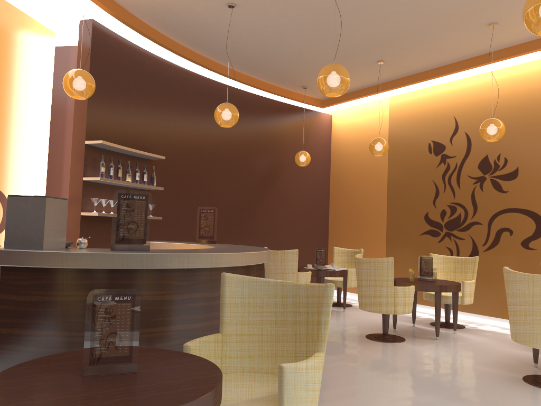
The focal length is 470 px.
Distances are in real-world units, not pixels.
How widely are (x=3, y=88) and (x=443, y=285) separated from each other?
5740 mm

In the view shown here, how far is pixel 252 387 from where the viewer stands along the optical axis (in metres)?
2.41

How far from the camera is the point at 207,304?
10.8 feet

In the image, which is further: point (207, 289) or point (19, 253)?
point (207, 289)

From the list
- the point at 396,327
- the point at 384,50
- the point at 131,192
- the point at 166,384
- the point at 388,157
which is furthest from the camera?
the point at 388,157

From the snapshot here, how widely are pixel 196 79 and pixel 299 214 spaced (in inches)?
133

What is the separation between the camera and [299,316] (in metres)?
2.62

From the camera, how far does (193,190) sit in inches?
299

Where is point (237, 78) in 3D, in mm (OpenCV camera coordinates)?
(-571, -2153, 8106)

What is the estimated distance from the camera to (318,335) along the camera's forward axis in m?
2.36

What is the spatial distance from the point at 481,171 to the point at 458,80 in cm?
160

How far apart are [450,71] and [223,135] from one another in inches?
151

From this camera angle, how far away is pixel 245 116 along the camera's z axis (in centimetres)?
854

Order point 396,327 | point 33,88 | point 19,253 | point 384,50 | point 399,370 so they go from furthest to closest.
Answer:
point 384,50 → point 396,327 → point 33,88 → point 399,370 → point 19,253

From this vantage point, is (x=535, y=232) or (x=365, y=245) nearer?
(x=535, y=232)

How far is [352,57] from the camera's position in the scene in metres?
7.27

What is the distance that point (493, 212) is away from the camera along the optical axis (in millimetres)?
7129

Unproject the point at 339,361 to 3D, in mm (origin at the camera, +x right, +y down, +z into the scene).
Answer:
(684, 1576, 4650)

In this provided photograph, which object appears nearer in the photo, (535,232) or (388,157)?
(535,232)

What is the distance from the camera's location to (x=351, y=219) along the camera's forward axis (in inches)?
372

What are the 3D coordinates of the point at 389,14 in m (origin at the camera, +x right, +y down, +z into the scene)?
(1.47, -2.34, 5.80)

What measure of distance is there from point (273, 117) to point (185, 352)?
7227mm

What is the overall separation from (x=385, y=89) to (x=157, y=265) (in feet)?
21.4
